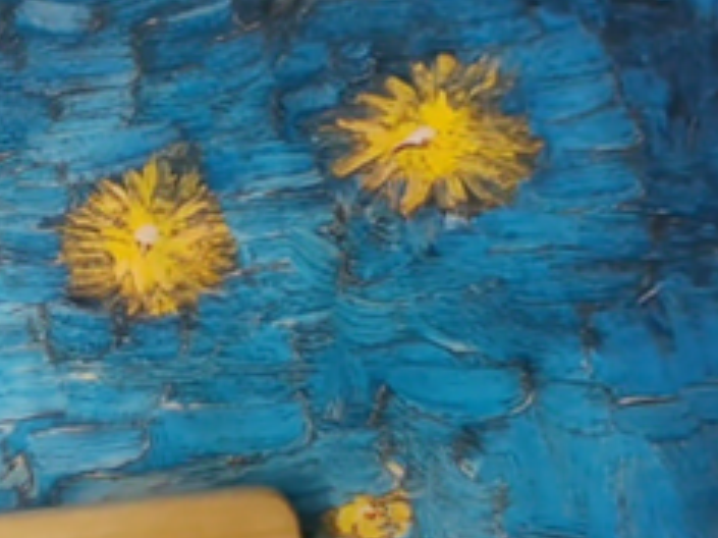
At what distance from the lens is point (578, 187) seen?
0.44 meters

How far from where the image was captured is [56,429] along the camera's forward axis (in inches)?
16.18

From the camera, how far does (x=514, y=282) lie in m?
0.43

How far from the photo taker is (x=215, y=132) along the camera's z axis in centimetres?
42.2

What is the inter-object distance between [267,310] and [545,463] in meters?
0.10

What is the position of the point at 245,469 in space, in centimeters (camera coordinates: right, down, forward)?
(-3.4, 6.1, 41.9)

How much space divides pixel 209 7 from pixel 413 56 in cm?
6.5

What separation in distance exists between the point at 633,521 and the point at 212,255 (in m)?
0.15

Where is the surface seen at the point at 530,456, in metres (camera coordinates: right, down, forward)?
(0.052, 0.058, 0.433)

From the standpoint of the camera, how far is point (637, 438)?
17.26 inches

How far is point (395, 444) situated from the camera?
426 mm

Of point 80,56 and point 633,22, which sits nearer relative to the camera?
point 80,56

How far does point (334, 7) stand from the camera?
43.0cm

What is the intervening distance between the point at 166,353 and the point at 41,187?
2.50 inches

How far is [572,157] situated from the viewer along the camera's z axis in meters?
0.44

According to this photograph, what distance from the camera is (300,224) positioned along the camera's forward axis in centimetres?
42.5

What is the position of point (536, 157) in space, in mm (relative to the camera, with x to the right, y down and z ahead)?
(54, -34, 437)

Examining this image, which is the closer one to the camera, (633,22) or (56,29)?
(56,29)

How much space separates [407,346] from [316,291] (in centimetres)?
3.3

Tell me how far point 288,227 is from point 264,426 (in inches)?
2.41
